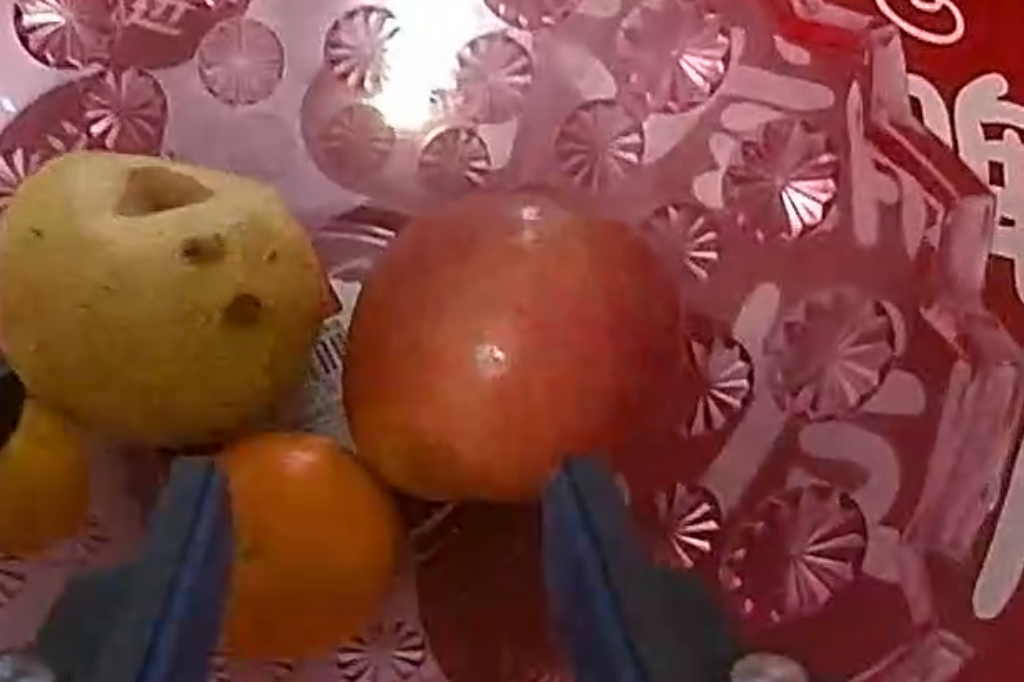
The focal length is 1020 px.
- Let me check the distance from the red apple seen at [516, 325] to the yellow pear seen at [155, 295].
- 6.7 cm
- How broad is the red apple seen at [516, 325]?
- 6.3 cm
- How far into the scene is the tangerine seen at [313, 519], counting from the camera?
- 18.3 cm
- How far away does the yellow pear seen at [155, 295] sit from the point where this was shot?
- 18.7 cm
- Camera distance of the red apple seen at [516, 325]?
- 17.9 cm
